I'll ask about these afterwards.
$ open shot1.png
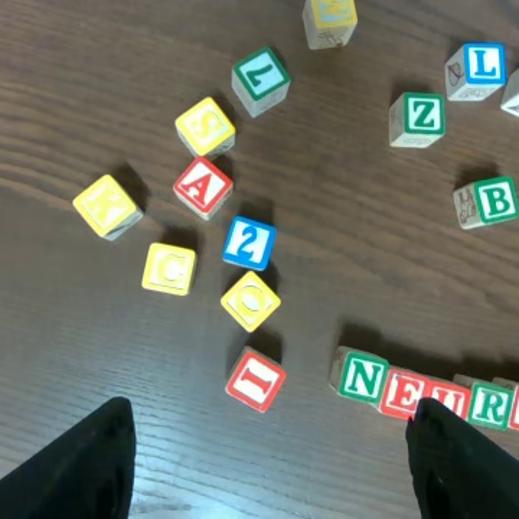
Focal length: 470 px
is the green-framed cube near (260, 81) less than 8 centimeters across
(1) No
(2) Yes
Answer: 2
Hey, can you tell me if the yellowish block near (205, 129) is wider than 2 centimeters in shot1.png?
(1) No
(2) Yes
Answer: 2
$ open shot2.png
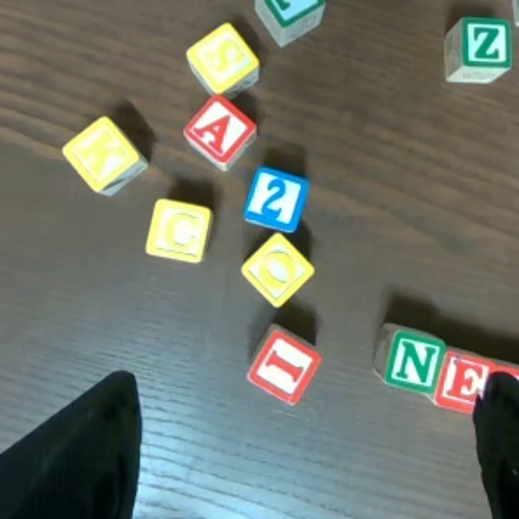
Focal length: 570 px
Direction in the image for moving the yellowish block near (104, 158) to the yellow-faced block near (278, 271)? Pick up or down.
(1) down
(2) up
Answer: 1
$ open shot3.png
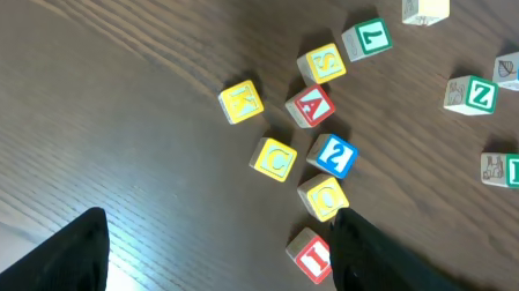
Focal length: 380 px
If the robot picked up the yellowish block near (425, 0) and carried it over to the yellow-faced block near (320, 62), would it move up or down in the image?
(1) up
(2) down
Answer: 2
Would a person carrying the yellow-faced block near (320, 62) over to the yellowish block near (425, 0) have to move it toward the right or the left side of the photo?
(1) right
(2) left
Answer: 1
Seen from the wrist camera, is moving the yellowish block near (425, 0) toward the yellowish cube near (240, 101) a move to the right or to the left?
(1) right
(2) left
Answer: 2
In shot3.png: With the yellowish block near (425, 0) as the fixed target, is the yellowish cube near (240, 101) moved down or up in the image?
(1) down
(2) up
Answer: 2
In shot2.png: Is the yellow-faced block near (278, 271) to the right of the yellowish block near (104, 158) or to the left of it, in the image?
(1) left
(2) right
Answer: 2
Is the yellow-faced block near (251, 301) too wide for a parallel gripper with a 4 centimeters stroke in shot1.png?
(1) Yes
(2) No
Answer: 2
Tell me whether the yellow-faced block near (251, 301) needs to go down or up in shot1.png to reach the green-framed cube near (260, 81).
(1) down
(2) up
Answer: 2
